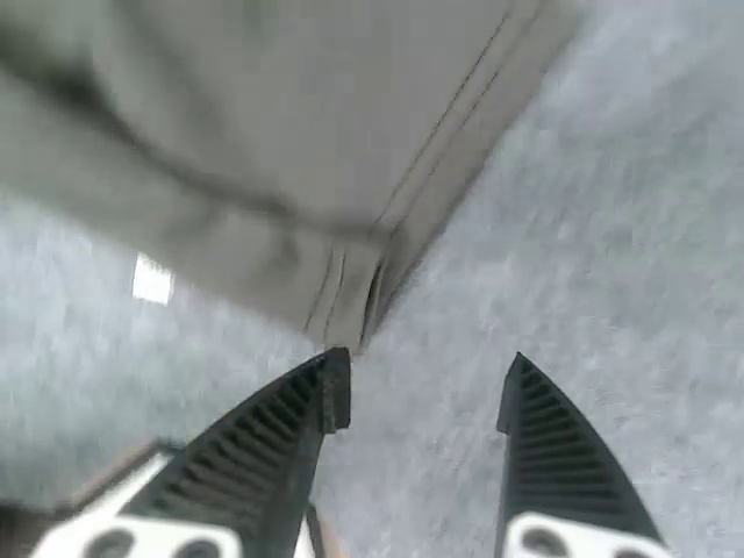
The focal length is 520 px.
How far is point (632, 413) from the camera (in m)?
0.22
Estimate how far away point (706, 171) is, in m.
0.18
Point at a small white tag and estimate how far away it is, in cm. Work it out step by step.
Location: (152, 280)
Edge pixels: (134, 274), (173, 285)
Apparent span = √((173 − 134)² + (285 − 274)²) = 41 px
Real span ≈ 1.5 cm
Distance = focal length × real span / apparent span = 520 × 1.5 / 41 = 19.0 cm
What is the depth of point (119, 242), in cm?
19.1
